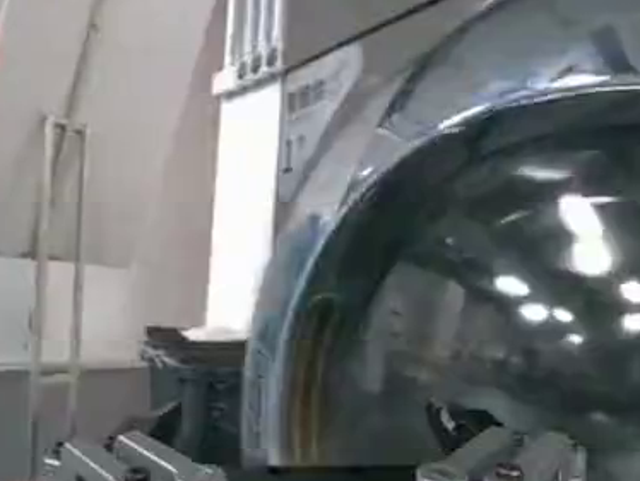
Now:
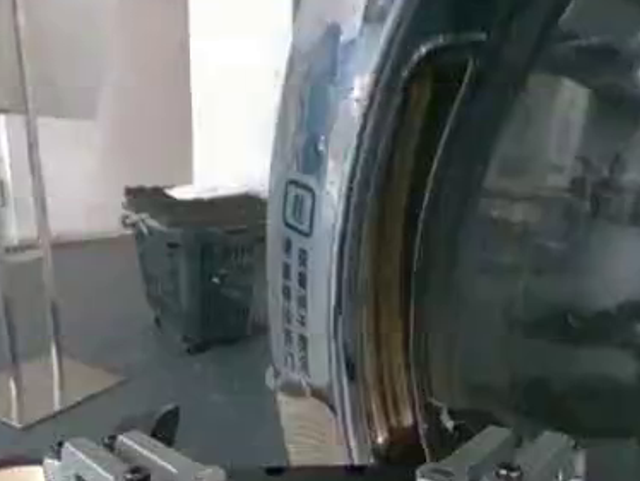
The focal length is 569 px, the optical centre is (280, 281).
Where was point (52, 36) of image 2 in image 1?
[106, 204]
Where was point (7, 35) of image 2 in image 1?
[72, 202]
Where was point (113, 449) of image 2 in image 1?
on the gripper
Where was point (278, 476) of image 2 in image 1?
on the gripper
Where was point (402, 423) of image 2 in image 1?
out of view
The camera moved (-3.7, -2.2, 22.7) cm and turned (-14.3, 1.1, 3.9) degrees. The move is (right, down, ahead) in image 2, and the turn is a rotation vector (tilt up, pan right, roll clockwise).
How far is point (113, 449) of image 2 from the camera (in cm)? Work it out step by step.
Same point in image 1: it moves with the camera, so can't triangulate
Depth ≈ 15.7 cm
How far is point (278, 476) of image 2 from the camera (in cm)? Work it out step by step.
Same point in image 1: it moves with the camera, so can't triangulate
Depth ≈ 15.0 cm
